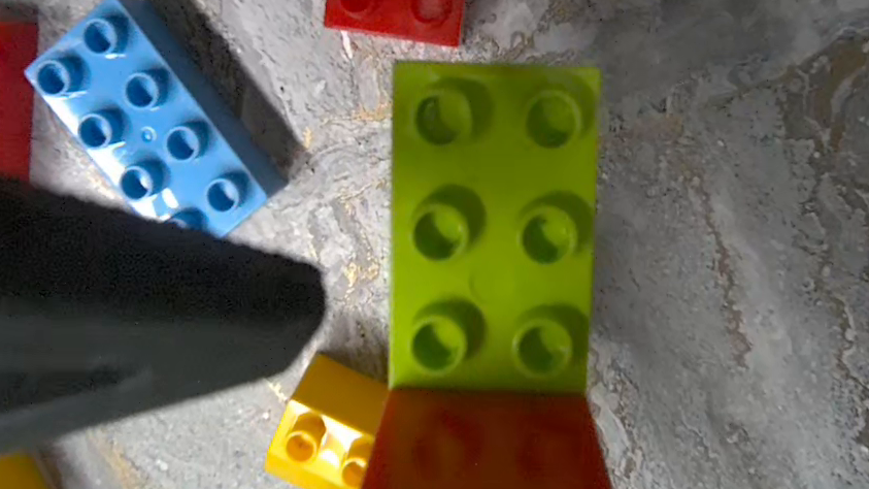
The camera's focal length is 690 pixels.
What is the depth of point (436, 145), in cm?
10.6
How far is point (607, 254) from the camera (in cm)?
19.7
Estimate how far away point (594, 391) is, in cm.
20.4
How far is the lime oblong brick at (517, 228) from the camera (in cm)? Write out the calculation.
Physical size: about 3.1 cm
Edge pixels: (392, 224), (593, 231)
Size in the image = sqrt((593 - 392)^2 + (231 - 224)^2) = 201 px
Distance = focal length * physical size / size in the image = 690 * 3.1 / 201 = 10.6 cm
